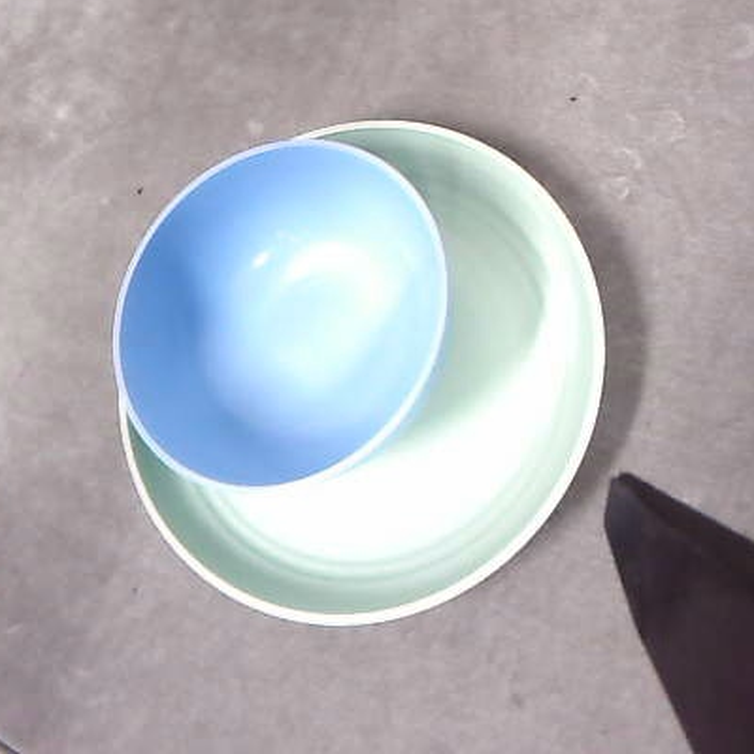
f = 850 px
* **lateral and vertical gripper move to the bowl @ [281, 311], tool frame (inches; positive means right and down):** -0.2, 2.7
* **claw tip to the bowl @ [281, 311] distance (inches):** 9.9
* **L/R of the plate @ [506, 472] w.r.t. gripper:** right
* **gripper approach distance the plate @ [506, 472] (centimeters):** 16.5
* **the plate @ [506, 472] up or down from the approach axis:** down
